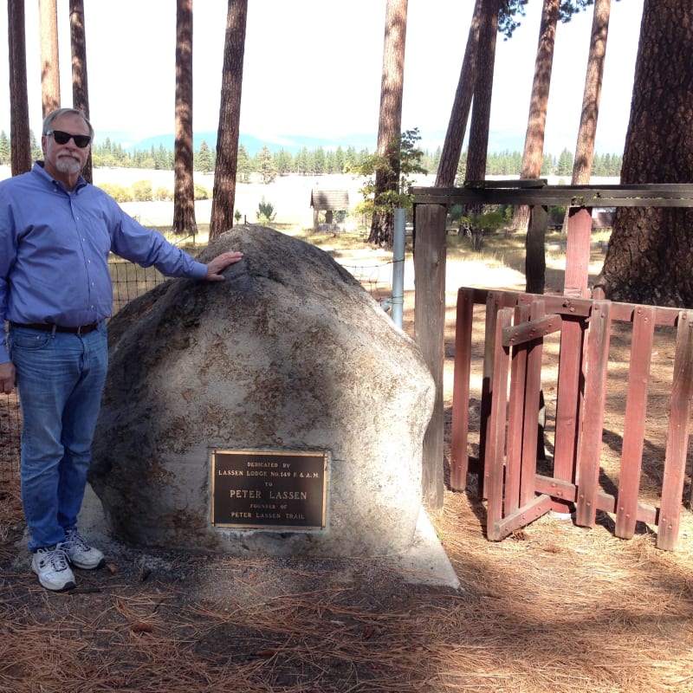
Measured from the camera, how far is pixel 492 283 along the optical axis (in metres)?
13.2

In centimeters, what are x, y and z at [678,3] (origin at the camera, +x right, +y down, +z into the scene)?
(388, -401, 890)

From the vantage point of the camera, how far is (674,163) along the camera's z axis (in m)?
9.17

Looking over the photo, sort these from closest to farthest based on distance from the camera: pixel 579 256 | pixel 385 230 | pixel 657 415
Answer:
pixel 579 256 → pixel 657 415 → pixel 385 230

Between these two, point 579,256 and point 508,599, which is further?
point 579,256

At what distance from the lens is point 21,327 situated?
3.22m

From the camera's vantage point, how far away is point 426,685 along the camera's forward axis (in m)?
2.91

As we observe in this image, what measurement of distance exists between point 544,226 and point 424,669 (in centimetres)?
274

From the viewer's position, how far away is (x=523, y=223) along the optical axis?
2403cm

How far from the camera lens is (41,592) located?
347 cm

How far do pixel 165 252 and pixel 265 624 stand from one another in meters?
1.75

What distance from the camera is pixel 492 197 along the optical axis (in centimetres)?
425

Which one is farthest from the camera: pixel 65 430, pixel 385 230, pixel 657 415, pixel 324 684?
pixel 385 230

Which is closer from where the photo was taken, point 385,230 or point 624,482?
point 624,482

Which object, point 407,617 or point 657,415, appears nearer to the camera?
point 407,617

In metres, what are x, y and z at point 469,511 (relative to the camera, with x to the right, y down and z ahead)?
(0.76, 1.01, 4.67)

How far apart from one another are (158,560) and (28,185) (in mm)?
1857

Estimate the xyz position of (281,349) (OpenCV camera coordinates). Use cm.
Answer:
(-31, 1, 364)

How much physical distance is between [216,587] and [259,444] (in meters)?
0.69

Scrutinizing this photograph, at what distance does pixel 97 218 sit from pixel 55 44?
46.2 ft

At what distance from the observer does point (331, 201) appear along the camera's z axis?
28.8 m

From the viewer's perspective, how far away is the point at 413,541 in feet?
13.0

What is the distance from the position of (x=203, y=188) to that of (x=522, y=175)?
127ft
